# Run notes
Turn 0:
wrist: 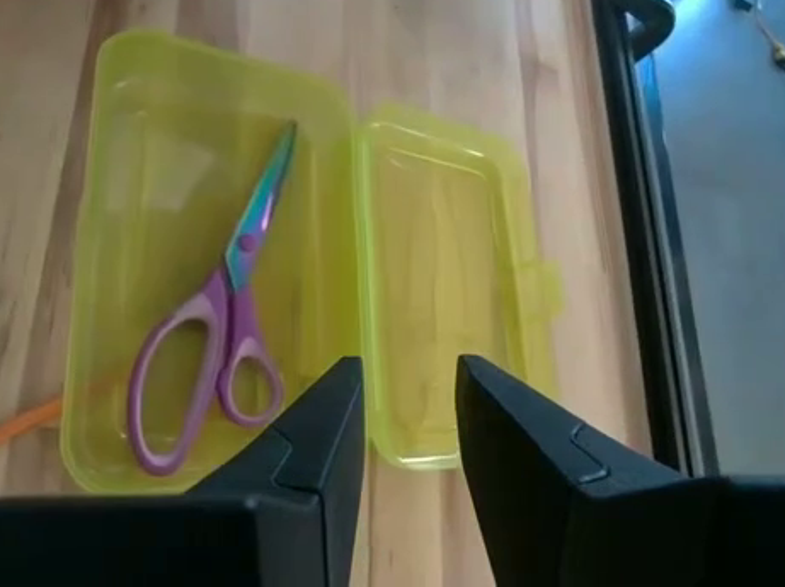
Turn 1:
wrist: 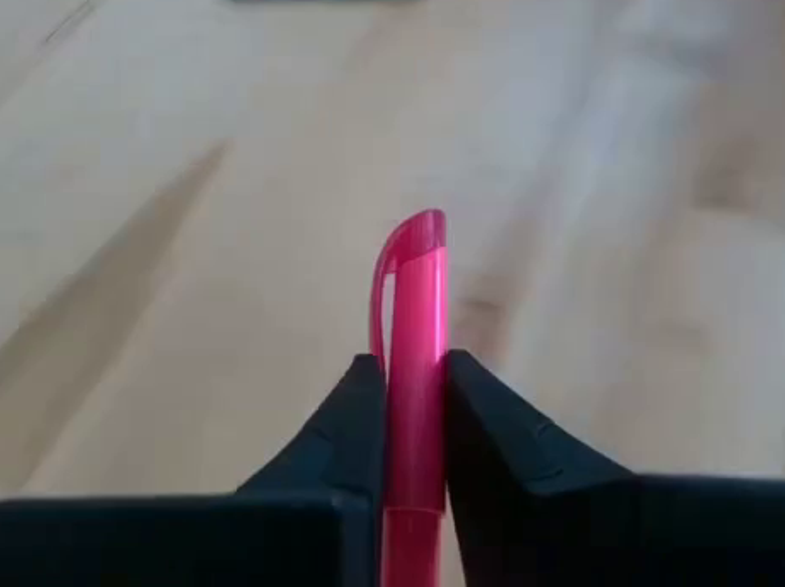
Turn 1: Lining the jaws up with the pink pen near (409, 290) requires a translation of 0.1 cm to the left and 1.8 cm up.
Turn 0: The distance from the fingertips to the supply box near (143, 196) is 23.1 cm.
